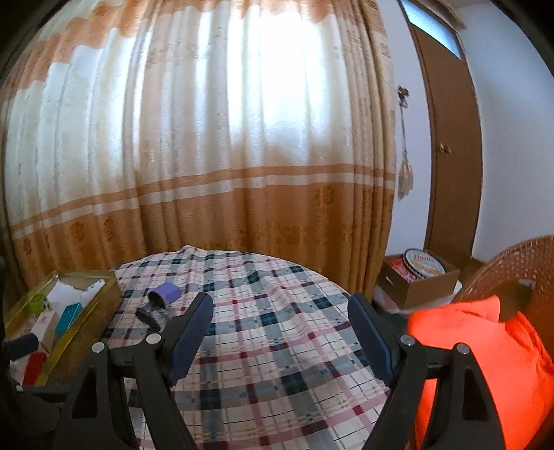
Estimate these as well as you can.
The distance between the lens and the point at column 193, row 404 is 14.3 cm.
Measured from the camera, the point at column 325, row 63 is 56.6 cm away.
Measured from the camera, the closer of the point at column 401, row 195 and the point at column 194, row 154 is the point at column 194, row 154.
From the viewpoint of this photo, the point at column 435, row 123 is 90.3 cm away.
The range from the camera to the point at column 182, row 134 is 52.2 cm.
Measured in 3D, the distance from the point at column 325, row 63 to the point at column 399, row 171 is 61.9 cm.
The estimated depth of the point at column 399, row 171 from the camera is 89.5 cm.
